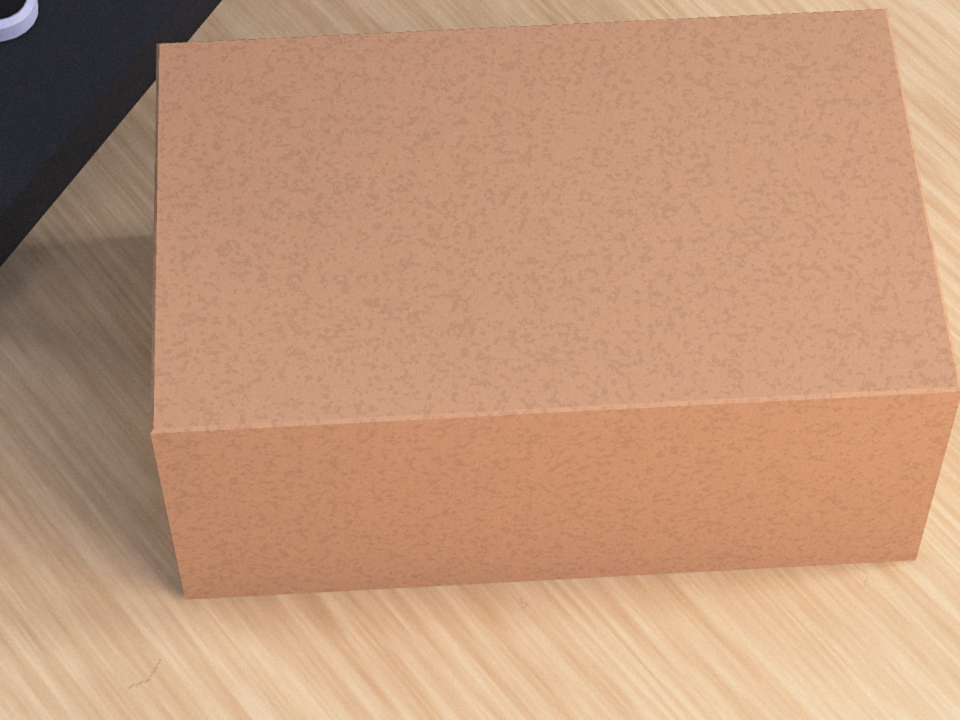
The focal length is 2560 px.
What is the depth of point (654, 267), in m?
0.595
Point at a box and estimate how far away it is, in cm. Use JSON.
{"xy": [543, 304], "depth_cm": 58.9}
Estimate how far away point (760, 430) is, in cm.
58.5
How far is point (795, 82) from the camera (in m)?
0.626
